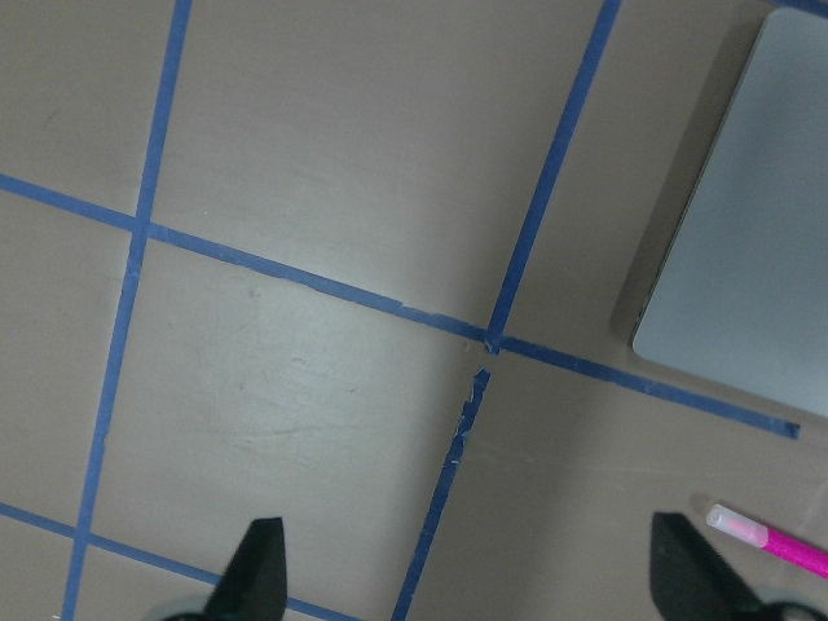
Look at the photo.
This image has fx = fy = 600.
1. What planar move lines the claw up with the pen located at 776,544, no forward motion?
(a) 222 mm to the right / 120 mm up
(b) 222 mm to the left / 120 mm up
(c) 222 mm to the left / 120 mm down
(d) 222 mm to the right / 120 mm down
(d)
2. If the gripper moves 300 mm in the direction it points, is it still short of the pen located at 776,544, or not?
(a) No
(b) Yes
(a)
